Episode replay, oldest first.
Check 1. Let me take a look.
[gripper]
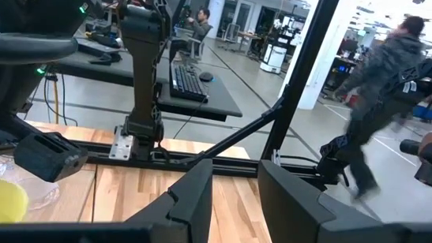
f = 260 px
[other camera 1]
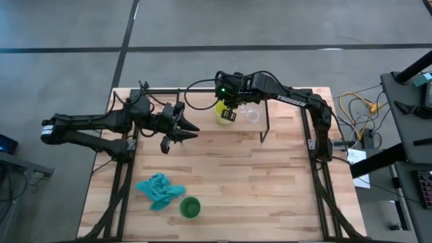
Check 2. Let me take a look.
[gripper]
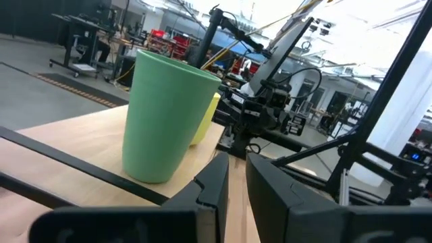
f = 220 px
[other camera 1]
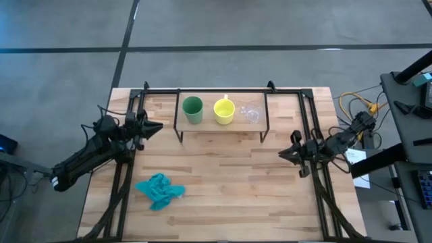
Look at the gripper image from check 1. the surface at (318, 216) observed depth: 6.0 centimeters
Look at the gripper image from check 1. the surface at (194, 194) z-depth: 7.2 centimeters
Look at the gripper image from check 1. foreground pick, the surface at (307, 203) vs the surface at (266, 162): The surface at (307, 203)
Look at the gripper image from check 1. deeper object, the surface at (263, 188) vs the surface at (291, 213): The surface at (263, 188)
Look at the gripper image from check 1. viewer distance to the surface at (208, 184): 8.3 centimeters
